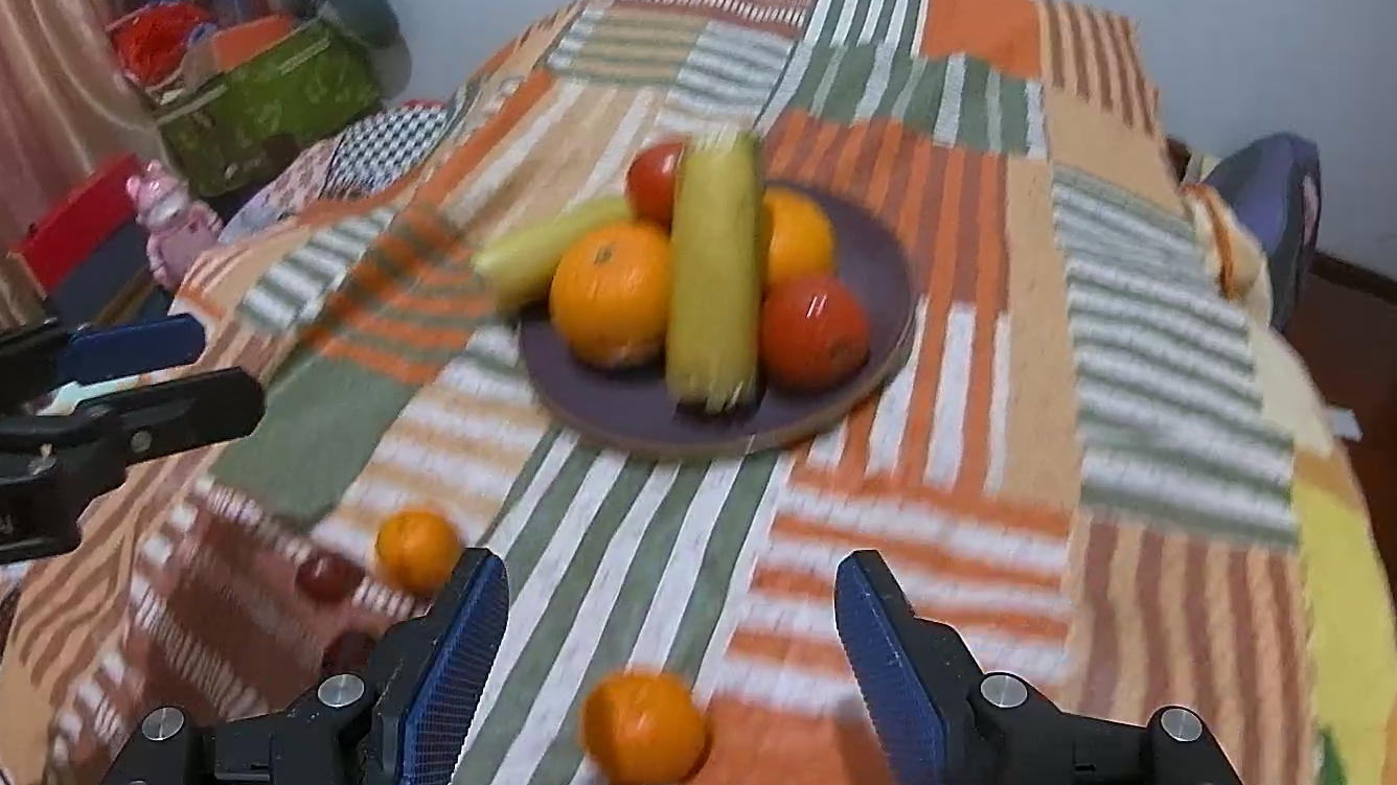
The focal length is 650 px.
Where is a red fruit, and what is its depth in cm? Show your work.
Location: (817, 333)
Opposite edges: (815, 276), (815, 392)
Size in the image = 392 - 276 = 116 px
True size ~ 4.7 cm
Distance from the camera = focal length * true size / size in the image = 650 * 4.7 / 116 = 26.3 cm
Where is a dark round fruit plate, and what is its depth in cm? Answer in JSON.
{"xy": [624, 409], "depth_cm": 28.1}
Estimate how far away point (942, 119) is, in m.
0.409
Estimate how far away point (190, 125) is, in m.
1.144
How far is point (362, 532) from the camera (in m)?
0.257
